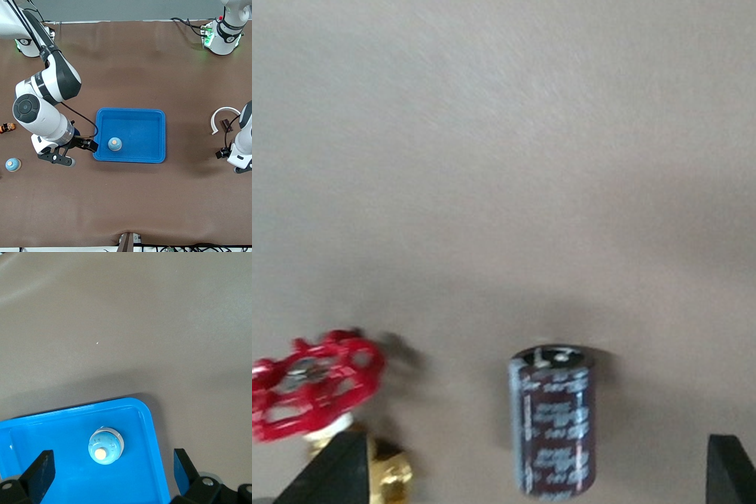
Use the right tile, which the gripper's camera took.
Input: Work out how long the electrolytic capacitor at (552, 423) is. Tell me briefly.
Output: Somewhere around 5.3 centimetres.
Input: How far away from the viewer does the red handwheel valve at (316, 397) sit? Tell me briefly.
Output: About 19.0 centimetres from the camera.
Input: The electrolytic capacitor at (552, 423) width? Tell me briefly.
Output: Around 2.8 centimetres, I'd say.
